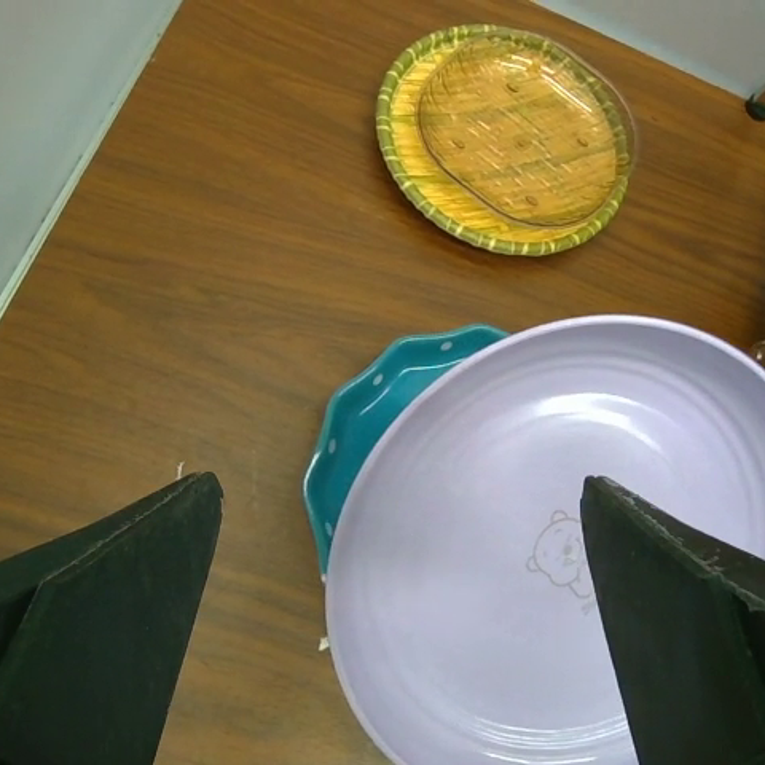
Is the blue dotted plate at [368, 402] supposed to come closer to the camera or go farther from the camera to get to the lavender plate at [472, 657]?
Closer.

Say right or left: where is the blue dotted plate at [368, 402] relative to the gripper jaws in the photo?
Left.

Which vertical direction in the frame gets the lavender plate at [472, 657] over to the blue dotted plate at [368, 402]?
Up.

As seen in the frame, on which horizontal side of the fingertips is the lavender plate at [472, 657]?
Right.

